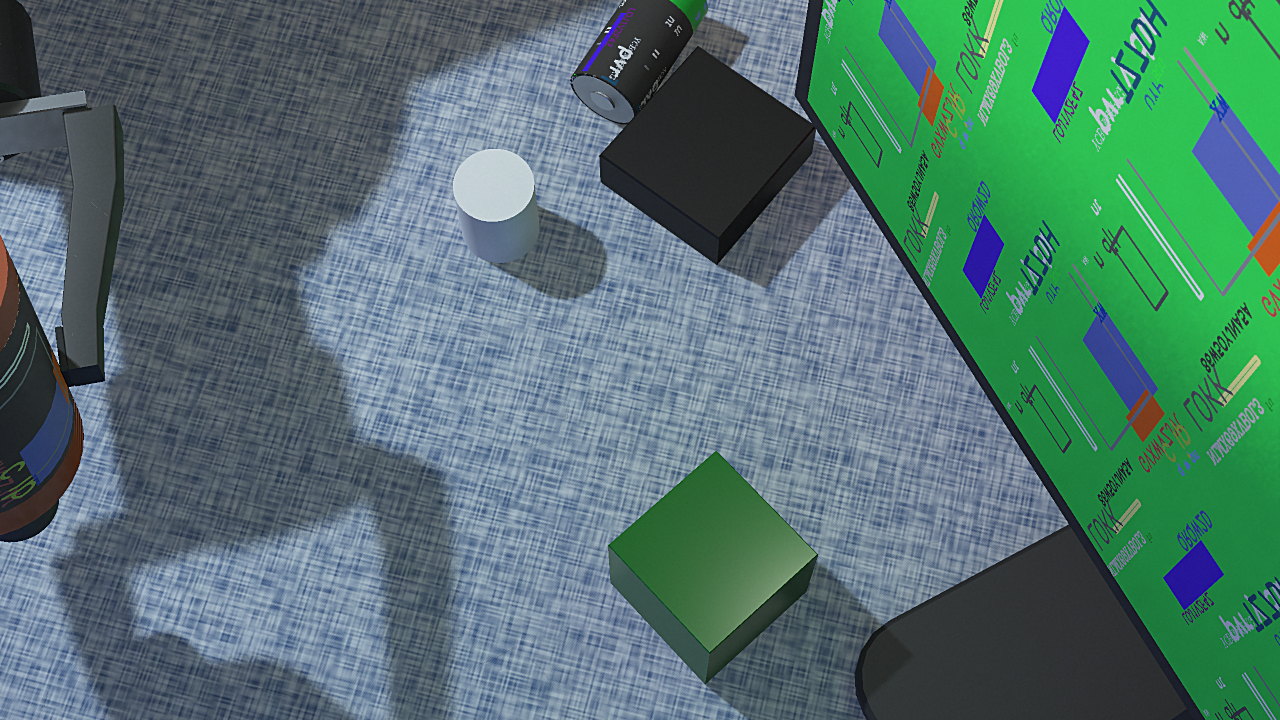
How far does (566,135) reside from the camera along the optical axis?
31.20 inches

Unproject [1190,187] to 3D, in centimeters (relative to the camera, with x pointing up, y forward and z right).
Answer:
(4.2, 45.6, 13.5)

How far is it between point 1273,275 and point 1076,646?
0.292 meters

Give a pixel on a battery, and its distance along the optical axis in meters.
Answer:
(635, 55), 0.770 meters

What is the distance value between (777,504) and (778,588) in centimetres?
7.2

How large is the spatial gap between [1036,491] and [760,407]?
114mm

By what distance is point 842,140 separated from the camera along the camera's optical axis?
678 mm

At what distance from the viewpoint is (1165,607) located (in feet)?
1.955

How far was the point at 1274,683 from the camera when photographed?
54.5 cm

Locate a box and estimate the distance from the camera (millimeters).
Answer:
(707, 154), 760 millimeters

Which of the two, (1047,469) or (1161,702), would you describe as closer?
(1047,469)

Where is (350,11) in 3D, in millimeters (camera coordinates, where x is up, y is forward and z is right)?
(153, 815, -127)

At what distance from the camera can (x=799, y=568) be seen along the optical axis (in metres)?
0.667

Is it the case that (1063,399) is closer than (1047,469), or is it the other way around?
(1063,399)

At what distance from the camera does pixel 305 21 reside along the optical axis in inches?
32.03

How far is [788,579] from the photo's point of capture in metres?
0.666

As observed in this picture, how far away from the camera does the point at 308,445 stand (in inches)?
29.19

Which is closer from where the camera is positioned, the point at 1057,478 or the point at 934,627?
the point at 1057,478

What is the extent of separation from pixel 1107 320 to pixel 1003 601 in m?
0.199
